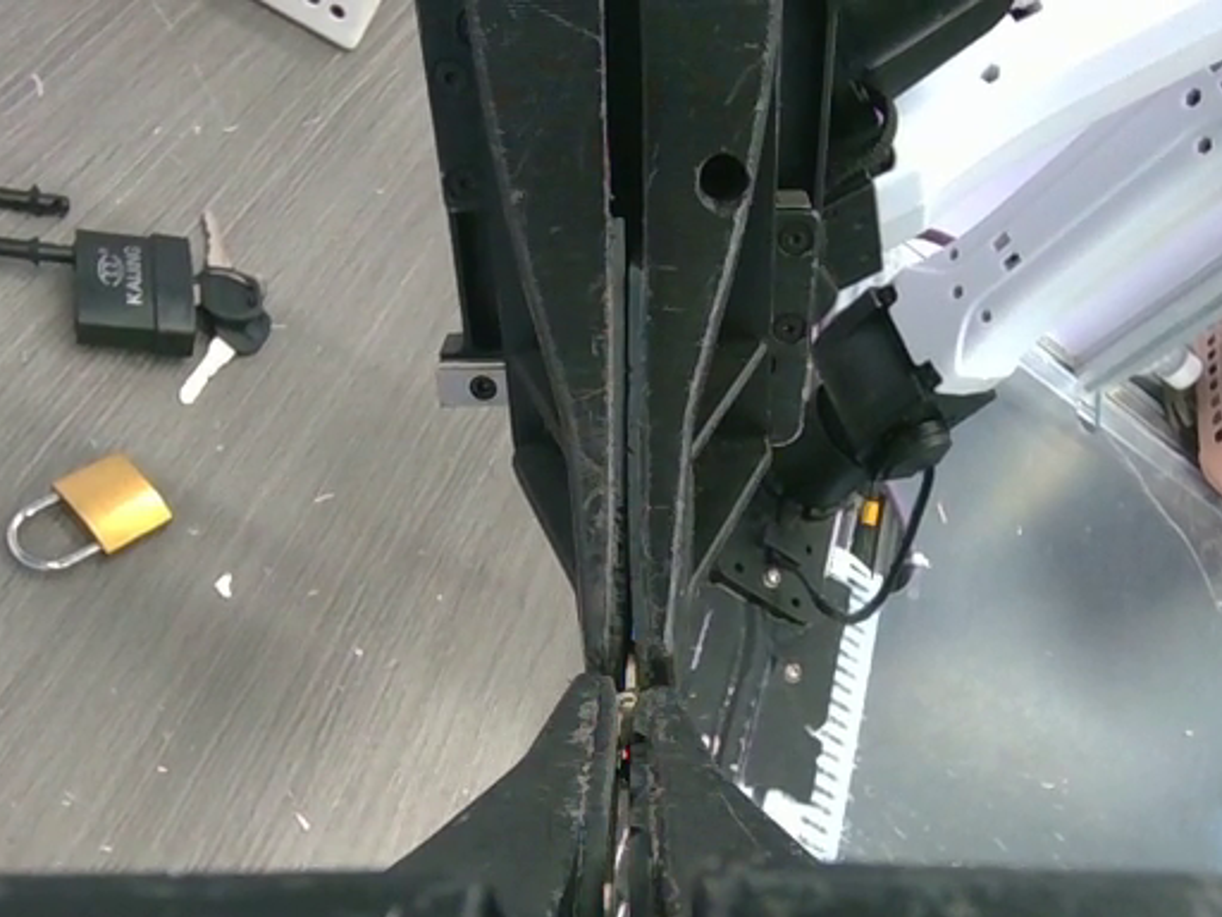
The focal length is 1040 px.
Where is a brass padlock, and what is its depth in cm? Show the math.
Pixel: (106, 490)
Endpoints: (64, 479), (101, 552)
Size in the image = sqrt((101 - 64)^2 + (552 - 479)^2) = 82 px
Physical size ≈ 3.3 cm
Depth = focal length * physical size / size in the image = 1040 * 3.3 / 82 = 41.9 cm
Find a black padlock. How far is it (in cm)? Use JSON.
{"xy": [134, 268], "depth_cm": 45.3}
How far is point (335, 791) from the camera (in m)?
0.428
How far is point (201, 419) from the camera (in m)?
0.467
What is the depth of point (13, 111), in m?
0.484
